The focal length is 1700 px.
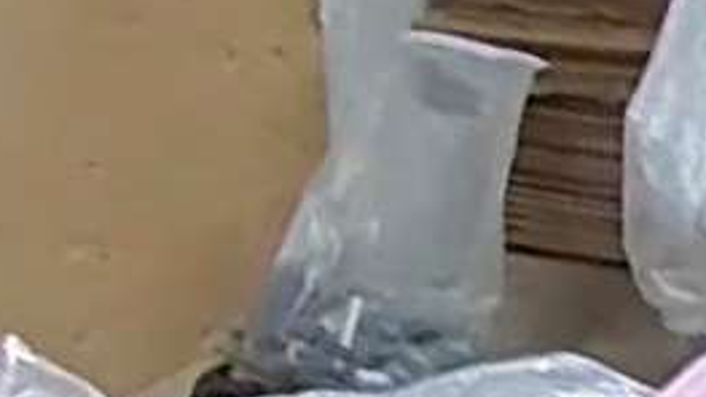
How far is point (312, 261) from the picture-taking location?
3.895 ft

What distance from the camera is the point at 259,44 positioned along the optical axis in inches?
50.24

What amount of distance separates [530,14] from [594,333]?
0.275 meters

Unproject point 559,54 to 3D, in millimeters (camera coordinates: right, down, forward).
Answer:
(167, -116, 1364)

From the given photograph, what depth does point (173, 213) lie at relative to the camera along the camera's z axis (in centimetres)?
122.1

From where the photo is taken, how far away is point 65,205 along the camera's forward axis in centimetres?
115.8

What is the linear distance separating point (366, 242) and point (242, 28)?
0.191 metres

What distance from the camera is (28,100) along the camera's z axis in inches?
44.50

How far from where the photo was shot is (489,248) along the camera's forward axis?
116.3 centimetres

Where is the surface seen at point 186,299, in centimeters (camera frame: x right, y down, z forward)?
(-11.8, 7.2, 123.5)

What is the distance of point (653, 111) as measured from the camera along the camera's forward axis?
1040mm

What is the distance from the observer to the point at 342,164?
1.224 m

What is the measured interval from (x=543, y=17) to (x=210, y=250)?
1.121 ft

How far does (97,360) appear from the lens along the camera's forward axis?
117.9 cm

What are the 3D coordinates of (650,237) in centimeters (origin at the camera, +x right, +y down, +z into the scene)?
(18.5, 2.4, 104.7)
